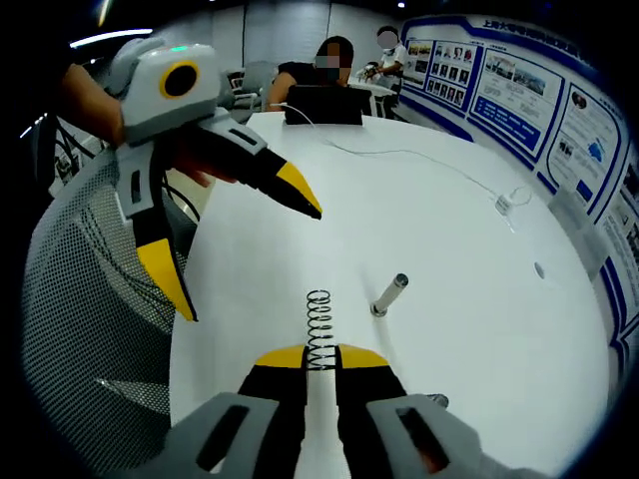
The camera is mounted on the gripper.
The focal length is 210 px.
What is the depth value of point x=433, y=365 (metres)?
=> 0.159 metres
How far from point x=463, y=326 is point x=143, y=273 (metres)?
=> 0.415 metres
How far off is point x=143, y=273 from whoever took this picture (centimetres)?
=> 21.3 centimetres
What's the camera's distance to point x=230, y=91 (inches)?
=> 66.9 inches
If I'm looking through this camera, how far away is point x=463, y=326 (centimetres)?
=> 18.5 centimetres
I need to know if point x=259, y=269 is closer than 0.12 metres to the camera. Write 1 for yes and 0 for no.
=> 0
